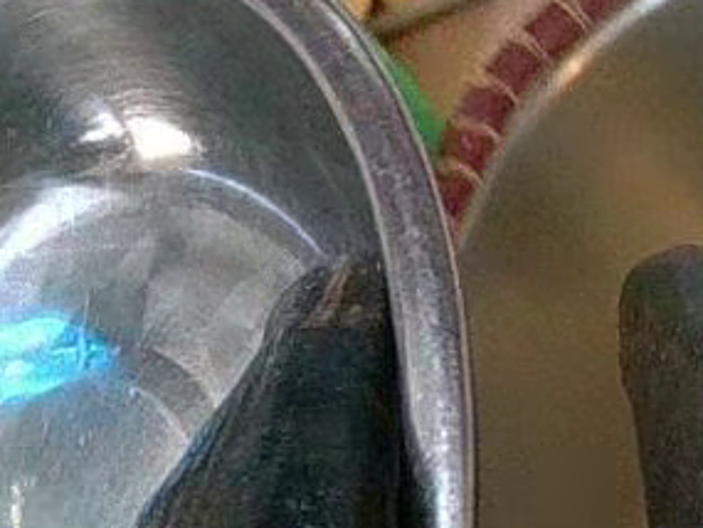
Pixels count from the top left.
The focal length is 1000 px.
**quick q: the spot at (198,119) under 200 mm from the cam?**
Yes.

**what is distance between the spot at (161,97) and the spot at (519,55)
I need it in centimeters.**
I get 20.8 cm.

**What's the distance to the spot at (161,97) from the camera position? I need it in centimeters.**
The depth is 15.1 cm.

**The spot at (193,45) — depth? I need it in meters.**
Maybe 0.135 m.

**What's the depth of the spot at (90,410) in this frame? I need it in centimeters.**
Around 15.9 cm.

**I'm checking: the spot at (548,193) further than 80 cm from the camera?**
No.

